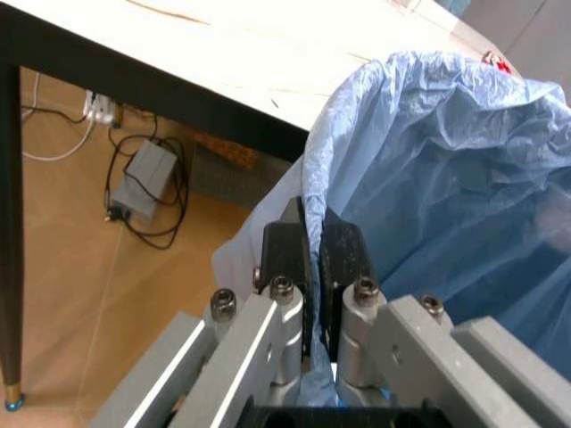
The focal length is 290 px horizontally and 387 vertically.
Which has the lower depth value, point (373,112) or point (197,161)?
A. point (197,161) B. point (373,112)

B

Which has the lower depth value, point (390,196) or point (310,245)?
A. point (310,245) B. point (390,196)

A

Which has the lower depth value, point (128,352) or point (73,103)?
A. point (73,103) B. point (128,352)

B

